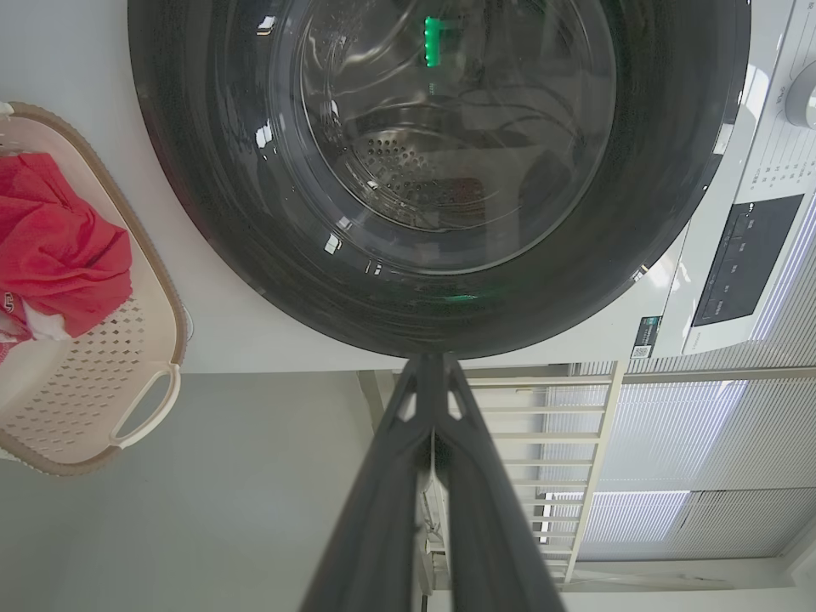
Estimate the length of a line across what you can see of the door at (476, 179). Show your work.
True size ≈ 45.8 cm
Edges: (168, 179), (701, 179)
Size in pixels = 701 - 168 = 533 px
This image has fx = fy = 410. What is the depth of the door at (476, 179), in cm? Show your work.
Depth = focal length · true size / size in pixels = 410 · 45.8 / 533 = 35.2 cm
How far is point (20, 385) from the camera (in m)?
0.402
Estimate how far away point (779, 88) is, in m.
0.324
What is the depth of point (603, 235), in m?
0.376
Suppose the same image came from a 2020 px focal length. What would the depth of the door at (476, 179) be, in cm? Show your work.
Depth = focal length · true size / size in pixels = 2020 · 45.8 / 533 = 173.6 cm
